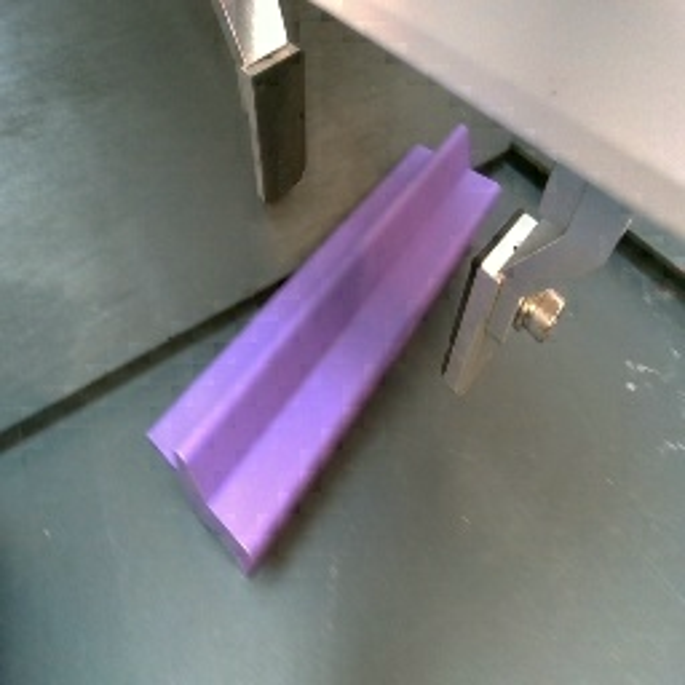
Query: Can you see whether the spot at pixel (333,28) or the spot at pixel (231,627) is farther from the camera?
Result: the spot at pixel (333,28)
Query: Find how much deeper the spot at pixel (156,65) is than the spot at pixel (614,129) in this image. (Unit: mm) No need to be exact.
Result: 99 millimeters
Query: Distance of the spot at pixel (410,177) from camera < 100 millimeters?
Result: nope
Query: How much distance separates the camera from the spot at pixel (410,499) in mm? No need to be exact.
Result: 138 millimeters
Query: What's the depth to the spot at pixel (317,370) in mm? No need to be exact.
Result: 132 millimeters
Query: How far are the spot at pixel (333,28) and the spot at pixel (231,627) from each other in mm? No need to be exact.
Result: 179 millimeters
